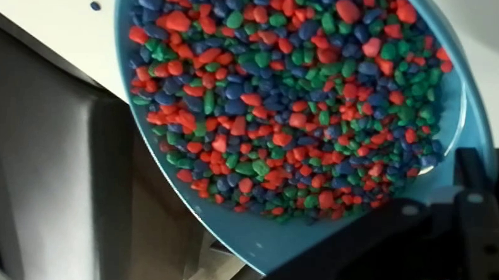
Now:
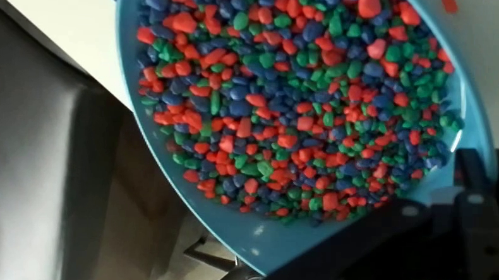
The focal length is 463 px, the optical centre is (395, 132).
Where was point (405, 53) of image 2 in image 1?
moved
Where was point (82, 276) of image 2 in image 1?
[118, 274]
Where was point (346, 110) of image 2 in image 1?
moved
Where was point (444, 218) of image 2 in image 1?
on the gripper
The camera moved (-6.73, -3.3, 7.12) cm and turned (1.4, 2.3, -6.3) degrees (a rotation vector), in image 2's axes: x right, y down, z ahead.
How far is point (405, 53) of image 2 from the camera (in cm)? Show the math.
Match in image 1: it moved, so can't triangulate
Depth ≈ 18.0 cm
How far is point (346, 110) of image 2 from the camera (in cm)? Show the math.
Match in image 1: it moved, so can't triangulate
Depth ≈ 19.9 cm
